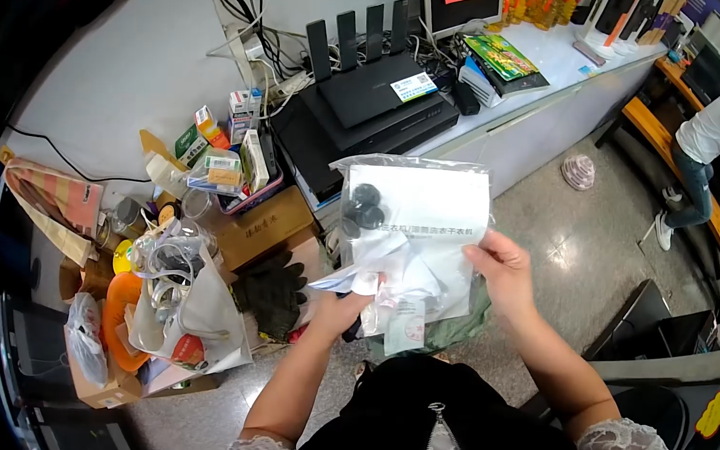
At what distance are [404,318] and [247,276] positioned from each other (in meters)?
0.442

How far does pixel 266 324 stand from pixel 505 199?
138.0 centimetres

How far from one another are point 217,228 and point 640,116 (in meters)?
2.144

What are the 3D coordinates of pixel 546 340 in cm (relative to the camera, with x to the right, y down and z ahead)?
(20.9, 13.8, 27.2)

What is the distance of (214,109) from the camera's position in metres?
0.628

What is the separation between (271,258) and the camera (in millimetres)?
665

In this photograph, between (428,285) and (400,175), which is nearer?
(400,175)

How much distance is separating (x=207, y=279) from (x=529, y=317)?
0.524 metres

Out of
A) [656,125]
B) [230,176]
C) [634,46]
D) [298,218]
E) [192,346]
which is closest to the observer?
[192,346]

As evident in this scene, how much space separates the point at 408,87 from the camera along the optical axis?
56.6cm

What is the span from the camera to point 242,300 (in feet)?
2.108

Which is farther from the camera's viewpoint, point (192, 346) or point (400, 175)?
point (192, 346)

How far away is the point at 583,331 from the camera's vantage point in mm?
1090

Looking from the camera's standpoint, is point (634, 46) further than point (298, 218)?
Yes

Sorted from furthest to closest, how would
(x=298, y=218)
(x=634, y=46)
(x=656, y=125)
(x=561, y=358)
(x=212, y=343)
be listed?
(x=656, y=125), (x=634, y=46), (x=298, y=218), (x=212, y=343), (x=561, y=358)

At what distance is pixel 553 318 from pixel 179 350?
1.498 m

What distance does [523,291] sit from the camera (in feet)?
0.942

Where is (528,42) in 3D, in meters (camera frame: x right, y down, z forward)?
(0.799, -0.927, 1.086)

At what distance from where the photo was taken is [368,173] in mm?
298

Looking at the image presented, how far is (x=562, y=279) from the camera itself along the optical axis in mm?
1265

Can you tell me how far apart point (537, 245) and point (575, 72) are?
93.6 centimetres

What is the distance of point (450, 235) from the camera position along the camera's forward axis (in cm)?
31.0

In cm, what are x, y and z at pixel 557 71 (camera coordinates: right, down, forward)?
(96.5, -79.5, 109.4)
